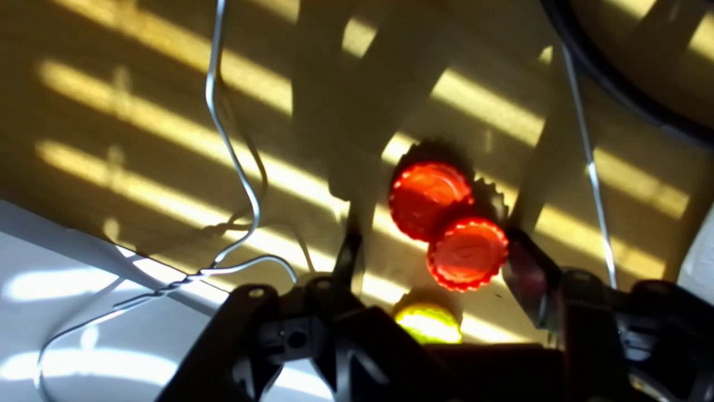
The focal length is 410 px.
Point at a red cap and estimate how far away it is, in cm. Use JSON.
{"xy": [467, 254], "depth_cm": 15.4}
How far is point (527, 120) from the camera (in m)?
0.149
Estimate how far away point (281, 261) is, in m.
0.161
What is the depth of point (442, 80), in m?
0.144
